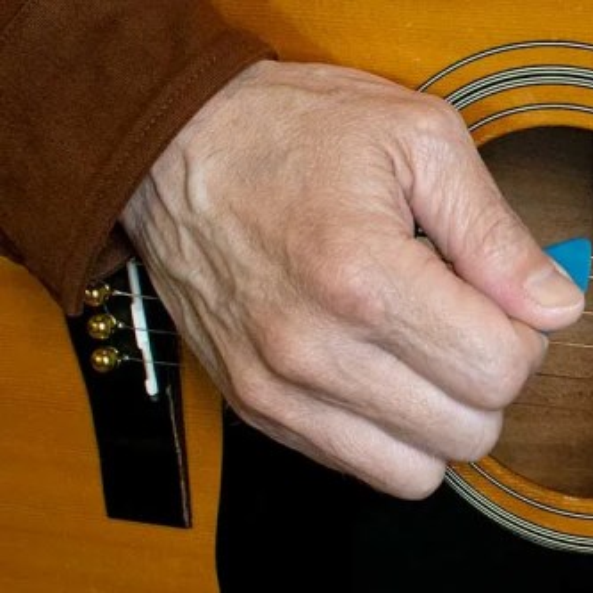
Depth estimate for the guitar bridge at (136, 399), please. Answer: ~61.1 centimetres
